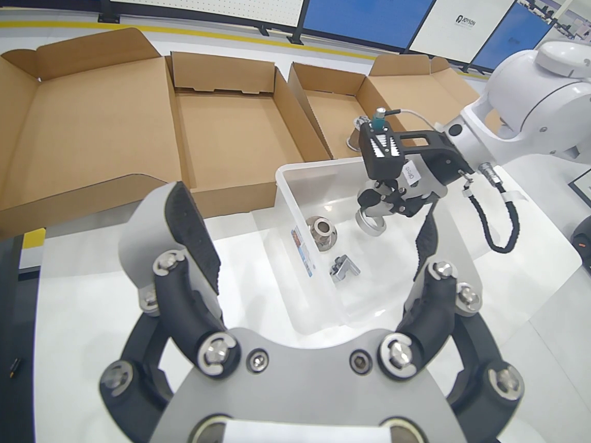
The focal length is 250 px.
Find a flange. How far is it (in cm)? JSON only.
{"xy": [322, 232], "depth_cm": 36.9}
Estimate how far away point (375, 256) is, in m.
0.39
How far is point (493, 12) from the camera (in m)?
2.37
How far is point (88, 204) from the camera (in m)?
0.26
